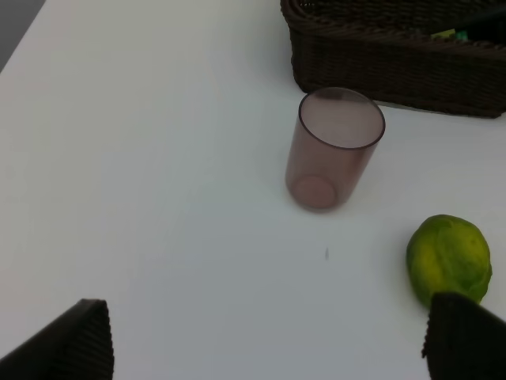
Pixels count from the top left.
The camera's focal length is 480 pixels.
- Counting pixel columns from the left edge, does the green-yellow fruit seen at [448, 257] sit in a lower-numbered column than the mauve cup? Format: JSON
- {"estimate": "no"}
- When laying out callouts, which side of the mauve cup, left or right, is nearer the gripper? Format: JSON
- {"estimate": "left"}
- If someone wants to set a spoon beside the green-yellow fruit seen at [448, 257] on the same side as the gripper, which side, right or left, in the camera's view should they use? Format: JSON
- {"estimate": "left"}
